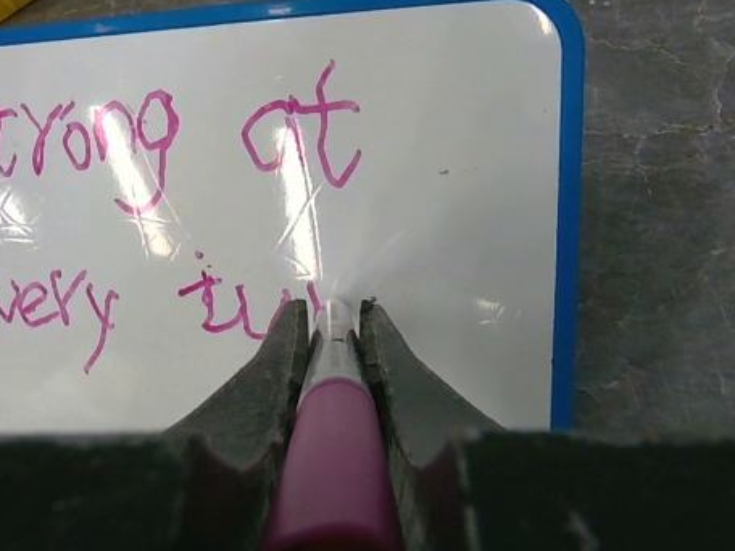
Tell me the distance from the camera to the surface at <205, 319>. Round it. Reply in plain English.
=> 23 cm from the camera.
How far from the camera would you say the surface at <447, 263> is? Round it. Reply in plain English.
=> 21 cm from the camera.
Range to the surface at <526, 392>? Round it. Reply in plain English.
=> Approximately 20 cm.
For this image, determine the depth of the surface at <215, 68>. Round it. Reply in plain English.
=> Close to 20 cm.
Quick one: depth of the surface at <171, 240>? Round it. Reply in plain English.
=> 22 cm.
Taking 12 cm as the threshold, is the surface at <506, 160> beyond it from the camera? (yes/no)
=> Yes
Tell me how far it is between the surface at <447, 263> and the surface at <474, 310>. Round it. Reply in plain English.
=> 2 cm or so.
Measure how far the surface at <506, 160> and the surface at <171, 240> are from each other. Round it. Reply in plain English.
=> 12 cm
